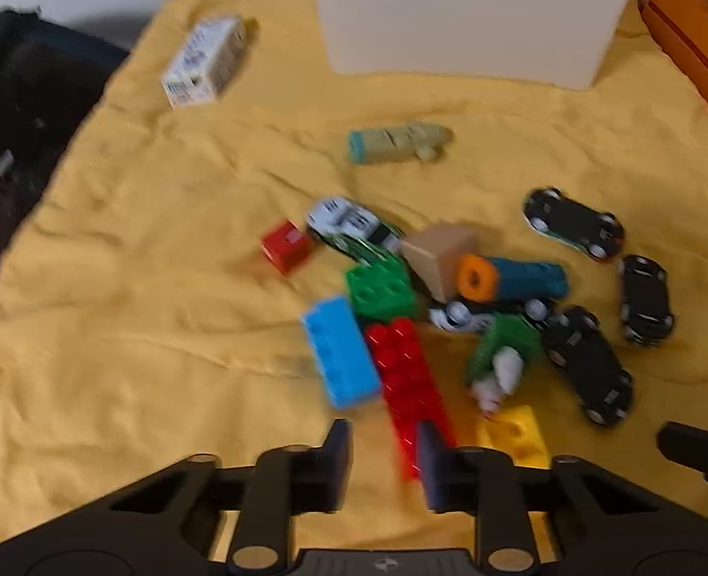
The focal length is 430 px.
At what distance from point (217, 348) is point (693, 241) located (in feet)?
1.010

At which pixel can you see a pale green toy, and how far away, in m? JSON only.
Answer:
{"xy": [400, 143], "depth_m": 0.266}

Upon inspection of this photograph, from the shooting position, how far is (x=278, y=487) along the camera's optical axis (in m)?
0.080

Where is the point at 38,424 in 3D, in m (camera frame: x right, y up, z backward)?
(-0.193, -0.075, -0.200)

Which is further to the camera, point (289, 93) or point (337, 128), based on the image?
point (289, 93)

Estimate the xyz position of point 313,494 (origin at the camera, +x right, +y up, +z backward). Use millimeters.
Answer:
(-10, -48, -93)

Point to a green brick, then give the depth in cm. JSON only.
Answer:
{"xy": [382, 285], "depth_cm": 21.2}

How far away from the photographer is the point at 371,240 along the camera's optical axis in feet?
0.765

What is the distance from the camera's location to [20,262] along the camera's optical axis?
25.9 cm

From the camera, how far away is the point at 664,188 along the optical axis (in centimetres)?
25.1

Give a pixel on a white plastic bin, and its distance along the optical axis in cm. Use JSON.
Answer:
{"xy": [469, 18], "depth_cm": 27.7}

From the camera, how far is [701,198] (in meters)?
0.245

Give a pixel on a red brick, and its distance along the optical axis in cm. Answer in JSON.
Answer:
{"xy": [411, 378], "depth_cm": 18.6}

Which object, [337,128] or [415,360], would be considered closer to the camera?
[415,360]

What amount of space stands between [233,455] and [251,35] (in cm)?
40.4

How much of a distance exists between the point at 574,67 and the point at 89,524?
40.9 cm

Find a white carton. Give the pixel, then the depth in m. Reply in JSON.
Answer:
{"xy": [206, 62], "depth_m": 0.332}

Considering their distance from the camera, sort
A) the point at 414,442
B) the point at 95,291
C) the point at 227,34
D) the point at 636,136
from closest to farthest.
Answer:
the point at 414,442 < the point at 95,291 < the point at 636,136 < the point at 227,34

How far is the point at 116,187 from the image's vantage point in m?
0.297

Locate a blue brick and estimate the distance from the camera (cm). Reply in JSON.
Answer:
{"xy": [339, 358], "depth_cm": 18.9}

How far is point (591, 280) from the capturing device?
0.726ft

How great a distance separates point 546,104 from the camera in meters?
0.302

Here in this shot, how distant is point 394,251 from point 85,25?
3.329ft
